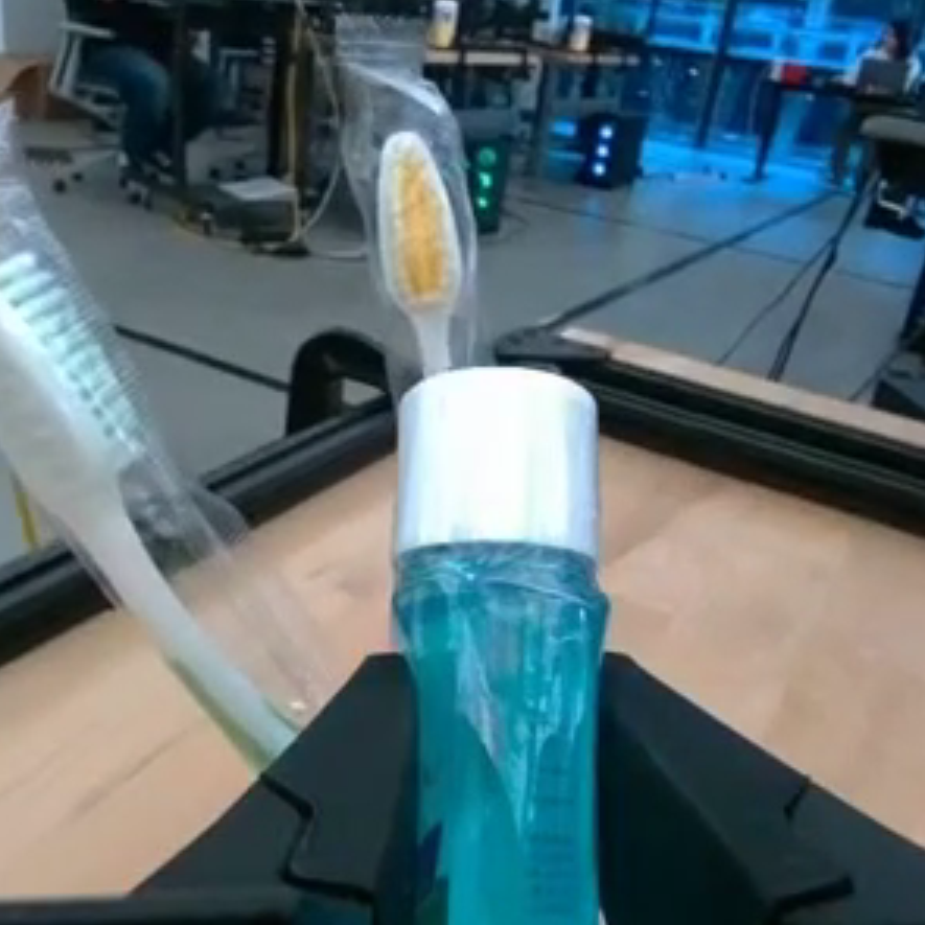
what is distance between the white cap seen at [490, 456] and the teal toothpaste tube seen at [490, 760]
Options: 2.9 centimetres | 1.6 centimetres
=> 2.9 centimetres
Tell me how wide the white cap is.
Options: 3.9 centimetres | 0.5 centimetres | 1.0 centimetres | 2.0 centimetres
=> 2.0 centimetres
